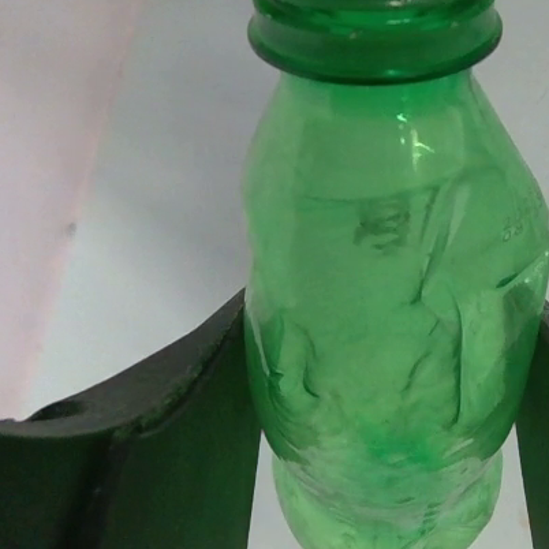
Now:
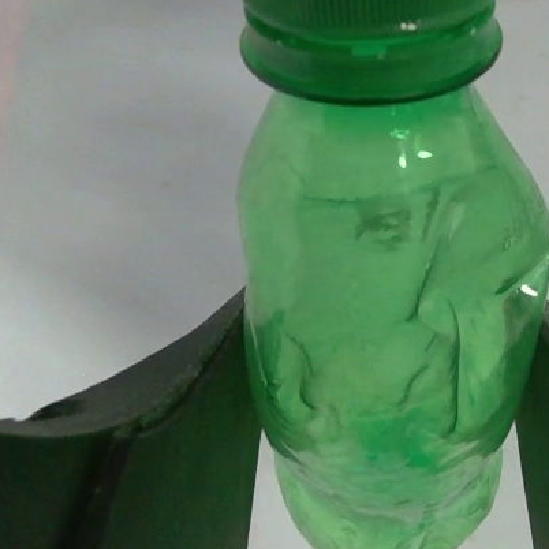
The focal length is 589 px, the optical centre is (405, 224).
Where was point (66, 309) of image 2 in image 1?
[158, 250]
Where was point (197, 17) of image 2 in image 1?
out of view
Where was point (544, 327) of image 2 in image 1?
on the gripper
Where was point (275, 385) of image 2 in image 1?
on the gripper
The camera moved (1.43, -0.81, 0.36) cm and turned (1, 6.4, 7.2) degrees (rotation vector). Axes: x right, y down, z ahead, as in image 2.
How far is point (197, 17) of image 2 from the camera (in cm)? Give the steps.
Match in image 1: out of view, so can't triangulate
Depth by eye ≈ 44.3 cm
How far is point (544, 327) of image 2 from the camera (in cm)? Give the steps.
Match in image 1: it moves with the camera, so can't triangulate
Depth by eye ≈ 10.8 cm
